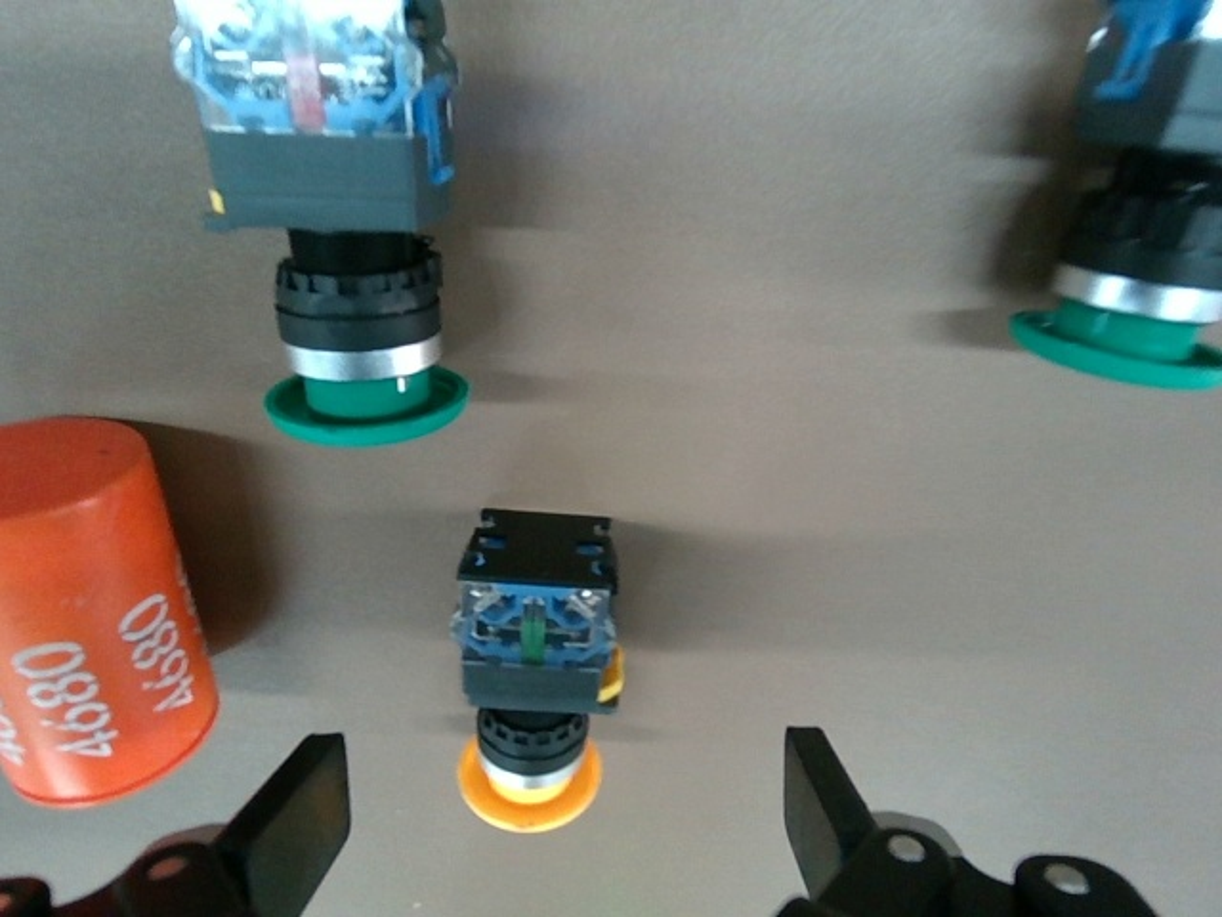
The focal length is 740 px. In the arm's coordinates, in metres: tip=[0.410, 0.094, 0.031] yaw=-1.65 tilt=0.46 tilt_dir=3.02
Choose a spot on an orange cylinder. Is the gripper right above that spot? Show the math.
Orange cylinder: pixel (107, 688)
Spot straight below the gripper: (574, 700)
Gap right in the picture ≈ -0.102 m
Gap up in the picture ≈ 0.013 m
Picture right, in the arm's axes = (cos(yaw), sin(yaw)) = (cos(-1.65), sin(-1.65)) = (-0.079, -0.997)
Picture up, in the arm's axes = (-sin(yaw), cos(yaw)) = (0.997, -0.079)
Move = gap right · picture right + gap up · picture up = -0.102 · (-0.079, -0.997) + 0.013 · (0.997, -0.079) = (0.021, 0.101) m
Target = tip + move = (0.410, 0.094) + (0.021, 0.101) = (0.431, 0.195) m
Length of the move = √(0.021² + 0.101²) = 0.103 m
Lined up (within 0.02 m)? 0.103 ≥ 0.02, so no
